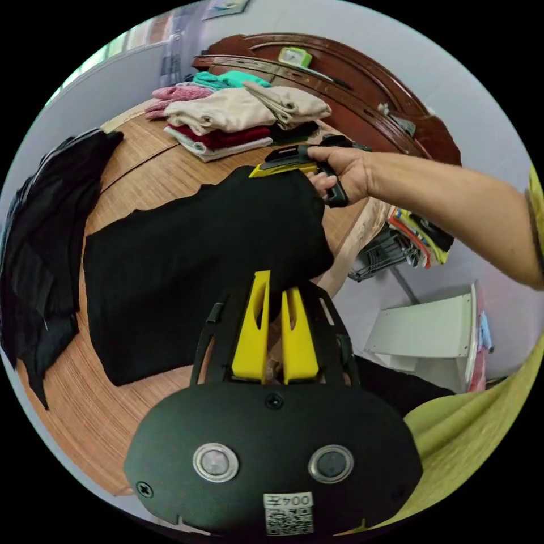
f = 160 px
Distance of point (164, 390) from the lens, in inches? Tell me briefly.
Point (164, 390) sits about 8.5 in away.
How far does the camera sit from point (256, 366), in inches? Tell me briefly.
About 2.5 in.
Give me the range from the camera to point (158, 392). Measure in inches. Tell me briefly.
Somewhere near 8.2 in.
